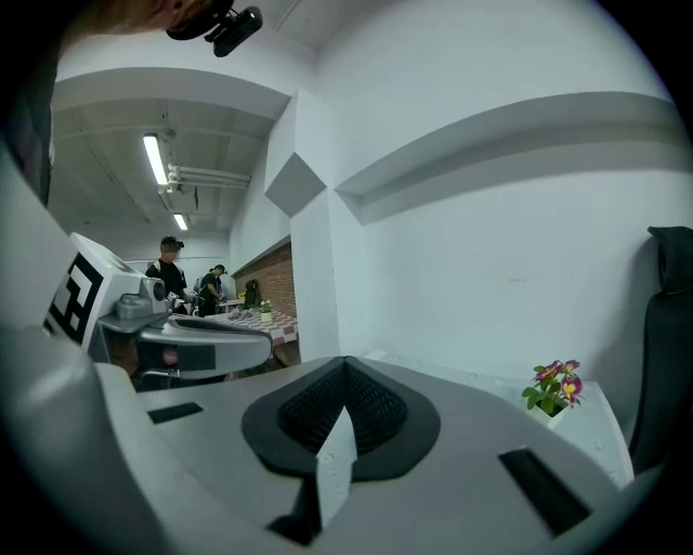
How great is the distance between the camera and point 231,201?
3037 millimetres

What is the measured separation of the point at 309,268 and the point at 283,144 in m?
0.644

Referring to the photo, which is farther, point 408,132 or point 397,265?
point 397,265

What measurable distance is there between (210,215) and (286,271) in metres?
3.685

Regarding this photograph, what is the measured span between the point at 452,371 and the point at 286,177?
3.396 ft

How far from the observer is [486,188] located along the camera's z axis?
372mm

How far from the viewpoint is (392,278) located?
660 mm

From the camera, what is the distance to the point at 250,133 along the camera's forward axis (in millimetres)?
1594

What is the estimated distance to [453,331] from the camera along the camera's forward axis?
0.481 m

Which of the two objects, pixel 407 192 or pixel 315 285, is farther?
pixel 315 285

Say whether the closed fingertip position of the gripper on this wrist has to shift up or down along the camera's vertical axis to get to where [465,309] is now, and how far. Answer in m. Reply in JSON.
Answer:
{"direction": "down", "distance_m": 0.059}

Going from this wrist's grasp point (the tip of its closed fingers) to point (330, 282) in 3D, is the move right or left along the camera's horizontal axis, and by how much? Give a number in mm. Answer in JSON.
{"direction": "left", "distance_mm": 49}

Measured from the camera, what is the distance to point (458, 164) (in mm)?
421

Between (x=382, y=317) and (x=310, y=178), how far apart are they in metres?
0.696

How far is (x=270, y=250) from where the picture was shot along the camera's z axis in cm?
163.1

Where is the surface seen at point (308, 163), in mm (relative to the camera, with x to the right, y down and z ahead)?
(-151, -467, 596)

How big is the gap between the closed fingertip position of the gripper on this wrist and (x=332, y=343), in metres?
0.629

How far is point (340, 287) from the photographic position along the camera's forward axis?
26.20 inches

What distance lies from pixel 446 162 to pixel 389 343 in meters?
0.755

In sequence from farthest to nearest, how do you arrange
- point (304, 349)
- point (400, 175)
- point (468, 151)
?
point (304, 349), point (400, 175), point (468, 151)

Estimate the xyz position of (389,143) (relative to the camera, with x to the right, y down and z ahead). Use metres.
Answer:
(0.148, -0.432, 0.442)

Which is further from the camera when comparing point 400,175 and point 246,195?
point 246,195

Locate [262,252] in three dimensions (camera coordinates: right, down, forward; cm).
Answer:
(-87.9, -24.9, 164.4)

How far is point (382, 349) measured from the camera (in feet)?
2.322

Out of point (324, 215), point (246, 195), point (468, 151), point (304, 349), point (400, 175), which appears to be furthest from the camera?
point (246, 195)

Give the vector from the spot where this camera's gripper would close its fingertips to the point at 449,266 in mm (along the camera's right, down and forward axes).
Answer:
(359, -83, 382)

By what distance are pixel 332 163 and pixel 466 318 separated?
812 mm
